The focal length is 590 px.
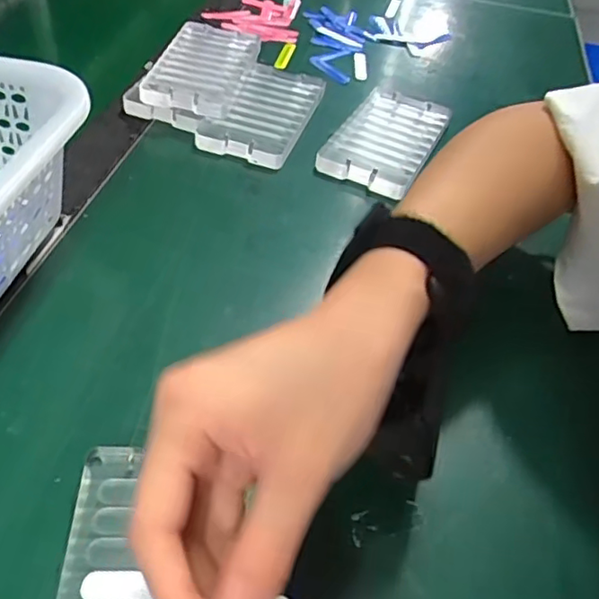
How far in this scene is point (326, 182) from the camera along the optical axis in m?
0.41

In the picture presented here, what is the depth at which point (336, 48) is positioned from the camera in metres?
0.53

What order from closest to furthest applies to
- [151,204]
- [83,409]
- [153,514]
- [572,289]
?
1. [153,514]
2. [83,409]
3. [572,289]
4. [151,204]

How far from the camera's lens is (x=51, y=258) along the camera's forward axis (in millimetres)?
340

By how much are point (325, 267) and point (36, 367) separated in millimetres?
168

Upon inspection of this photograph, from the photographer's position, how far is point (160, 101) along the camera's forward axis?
425 millimetres

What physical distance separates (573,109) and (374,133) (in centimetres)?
17.0

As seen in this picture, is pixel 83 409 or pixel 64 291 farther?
pixel 64 291

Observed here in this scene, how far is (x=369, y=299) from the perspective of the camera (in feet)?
0.65

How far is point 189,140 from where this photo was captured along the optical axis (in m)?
0.43

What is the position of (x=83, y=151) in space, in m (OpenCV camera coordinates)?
(-0.150, -0.103, 0.401)

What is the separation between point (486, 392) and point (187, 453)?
18.3cm

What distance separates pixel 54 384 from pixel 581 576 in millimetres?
248

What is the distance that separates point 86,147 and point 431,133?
9.83 inches

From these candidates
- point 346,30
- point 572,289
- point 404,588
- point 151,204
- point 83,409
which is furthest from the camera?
point 346,30

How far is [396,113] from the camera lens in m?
0.46

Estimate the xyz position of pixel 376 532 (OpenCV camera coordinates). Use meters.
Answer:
(0.032, 0.098, 0.256)

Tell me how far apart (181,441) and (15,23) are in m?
1.93

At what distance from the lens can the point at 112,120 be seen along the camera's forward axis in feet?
1.43

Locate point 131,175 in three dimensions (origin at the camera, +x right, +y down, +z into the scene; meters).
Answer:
(-0.114, -0.084, 0.396)

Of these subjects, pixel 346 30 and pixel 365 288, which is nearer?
pixel 365 288

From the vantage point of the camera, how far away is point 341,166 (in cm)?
40.7

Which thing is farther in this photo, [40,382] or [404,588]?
[40,382]
